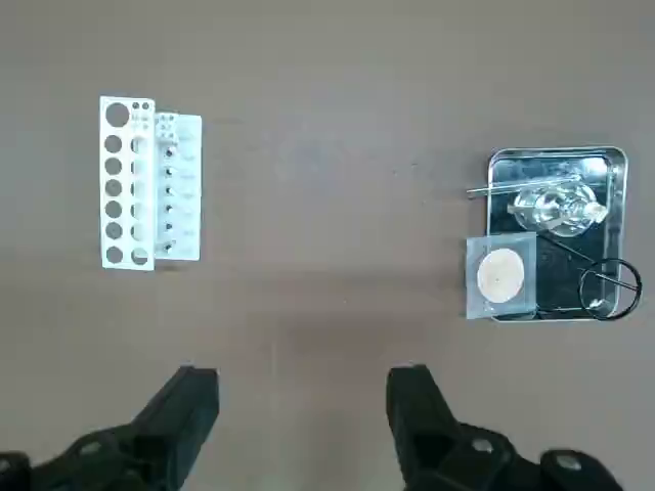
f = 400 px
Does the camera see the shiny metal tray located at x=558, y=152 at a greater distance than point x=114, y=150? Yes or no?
Yes.
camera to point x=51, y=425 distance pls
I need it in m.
0.661 meters.
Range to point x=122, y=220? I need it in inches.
20.3 inches.
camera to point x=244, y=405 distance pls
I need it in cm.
65.1 centimeters.
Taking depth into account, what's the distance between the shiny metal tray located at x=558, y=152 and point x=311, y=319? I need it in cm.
45.2 centimeters.
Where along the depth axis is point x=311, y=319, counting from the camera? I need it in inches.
24.8 inches.
